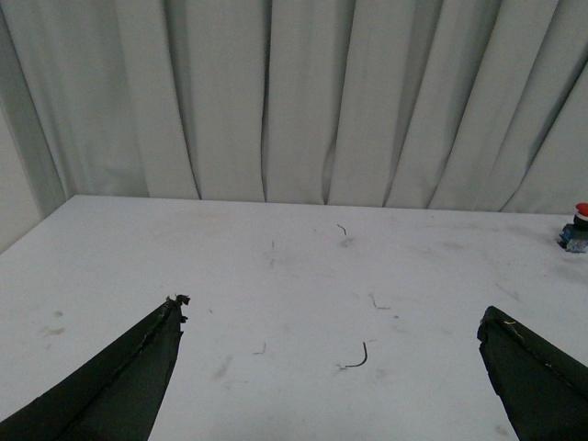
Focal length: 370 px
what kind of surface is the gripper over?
a scuffed white tabletop
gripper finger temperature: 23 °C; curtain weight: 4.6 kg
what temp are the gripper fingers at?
23 °C
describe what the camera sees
Two black gripper fingers reach over a mostly empty, scuffed white tabletop with a pale grey curtain behind it and a small red-topped dark object at the right edge.
Looking at this photo, what's the depth of the red button at (582, 209) in inches?
22.6 inches
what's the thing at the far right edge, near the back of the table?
It's a small dark object with a rounded red top, partly cut off by the frame.
